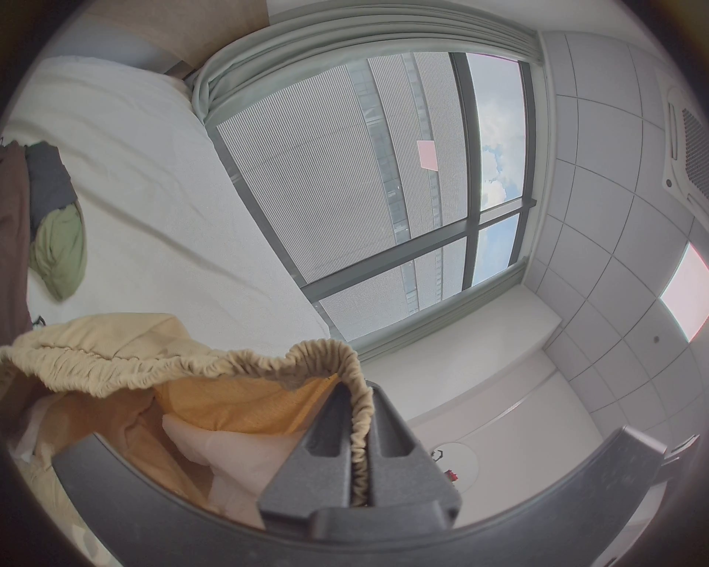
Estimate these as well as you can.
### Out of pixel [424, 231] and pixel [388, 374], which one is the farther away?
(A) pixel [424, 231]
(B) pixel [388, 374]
B

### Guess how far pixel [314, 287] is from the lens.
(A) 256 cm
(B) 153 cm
B

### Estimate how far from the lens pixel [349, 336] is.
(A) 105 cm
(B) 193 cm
B

